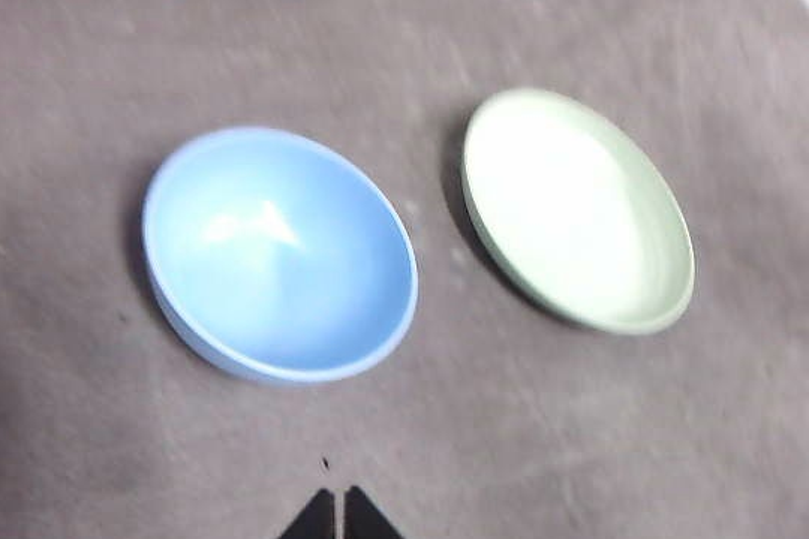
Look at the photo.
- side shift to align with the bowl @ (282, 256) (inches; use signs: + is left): +1.3
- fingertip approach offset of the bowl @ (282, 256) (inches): 10.7
